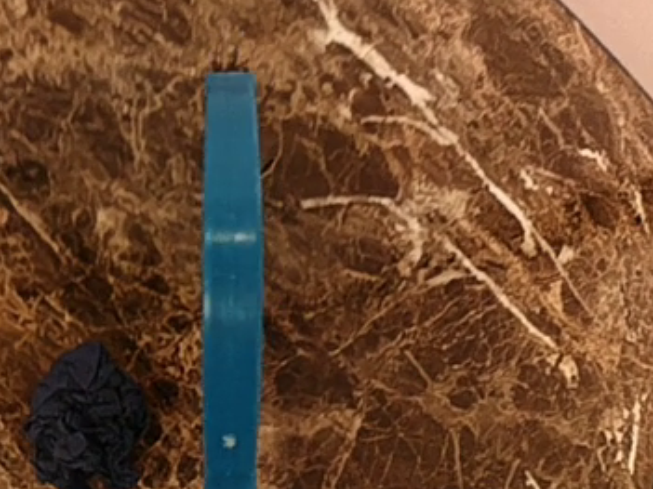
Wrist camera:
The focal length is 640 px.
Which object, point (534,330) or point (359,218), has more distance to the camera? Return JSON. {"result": "point (534,330)"}
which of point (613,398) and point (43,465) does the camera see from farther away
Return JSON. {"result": "point (613,398)"}
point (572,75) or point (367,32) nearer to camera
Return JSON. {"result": "point (367,32)"}
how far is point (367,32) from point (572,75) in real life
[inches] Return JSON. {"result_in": 6.0}
